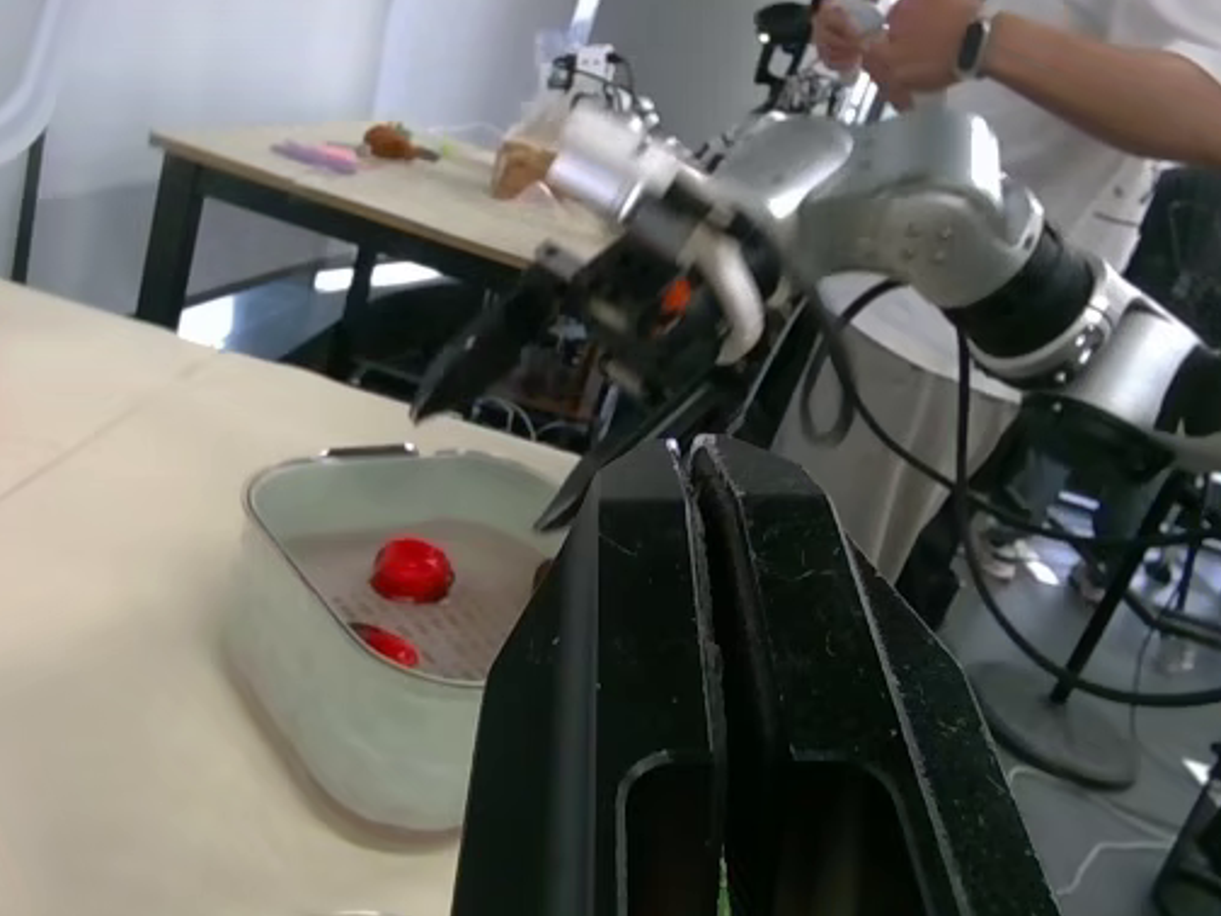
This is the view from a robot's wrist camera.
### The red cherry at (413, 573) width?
3.3 centimeters.

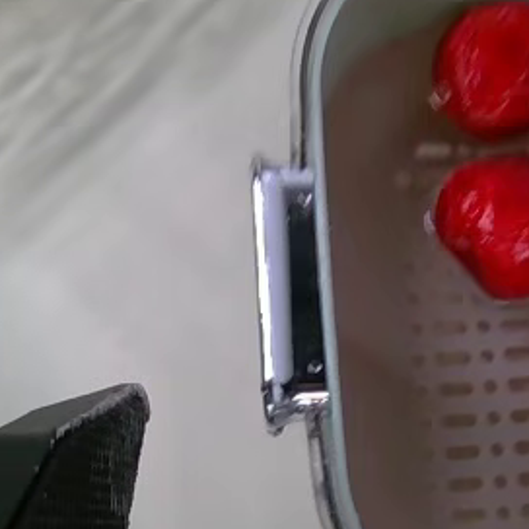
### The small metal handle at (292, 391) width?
1.1 centimeters.

